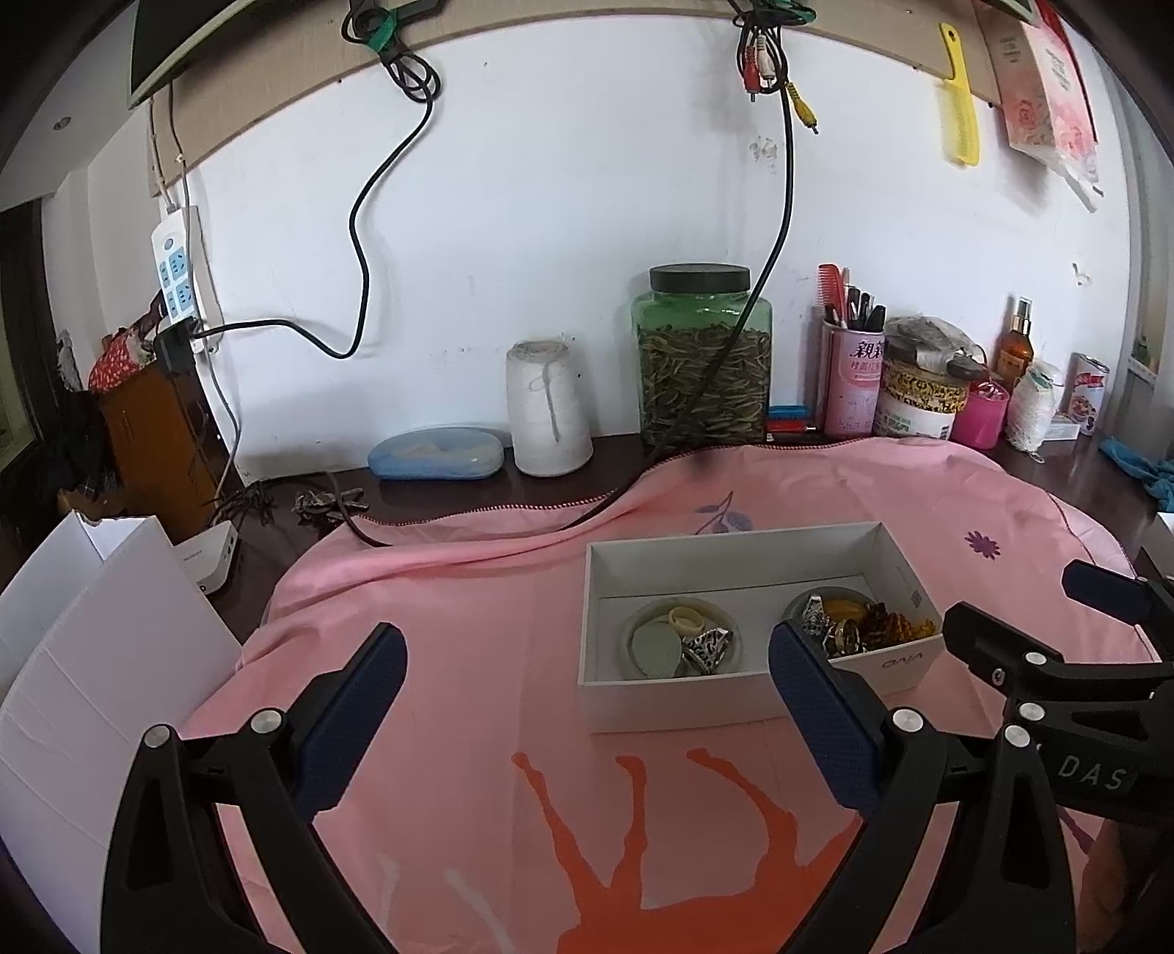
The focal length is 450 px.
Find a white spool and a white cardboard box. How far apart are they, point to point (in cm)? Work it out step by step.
White spool: pixel (548, 422), depth ~ 38.1 cm
White cardboard box: pixel (752, 574), depth ~ 25.9 cm
Gap across the image ~ 17.4 cm
Depth gap = 38.1 - 25.9 = 12.2 cm
Distance = sqrt(gap across the image**2 + depth gap**2) = sqrt(17.4**2 + 12.2**2) = 21.3 cm
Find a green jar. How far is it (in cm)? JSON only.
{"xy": [682, 323], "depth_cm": 33.2}
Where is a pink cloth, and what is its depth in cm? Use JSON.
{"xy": [486, 823], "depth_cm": 16.4}
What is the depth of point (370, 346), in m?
0.406
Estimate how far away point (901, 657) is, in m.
0.168
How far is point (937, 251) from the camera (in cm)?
32.8
